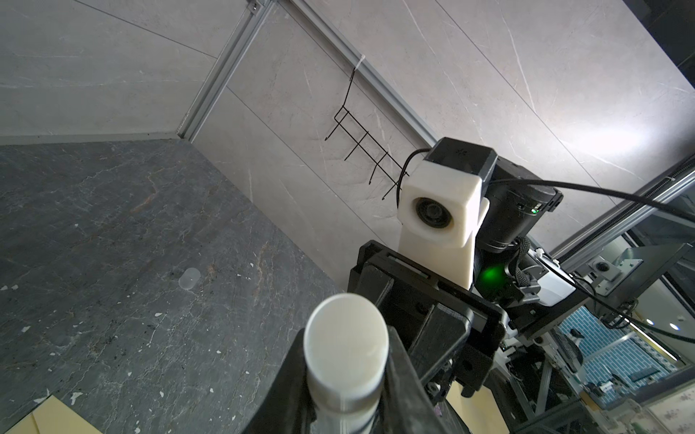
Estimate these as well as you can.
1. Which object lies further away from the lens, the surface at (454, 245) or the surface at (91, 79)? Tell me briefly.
The surface at (91, 79) lies farther out.
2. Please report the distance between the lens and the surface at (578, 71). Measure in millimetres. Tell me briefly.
Roughly 567 millimeters.
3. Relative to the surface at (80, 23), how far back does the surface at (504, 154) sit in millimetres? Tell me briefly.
The surface at (504, 154) is farther by 263 millimeters.
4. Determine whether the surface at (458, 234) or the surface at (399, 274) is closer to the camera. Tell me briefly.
The surface at (458, 234) is nearer the lens.
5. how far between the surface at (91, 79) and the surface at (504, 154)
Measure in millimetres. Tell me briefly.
About 906 millimeters apart.
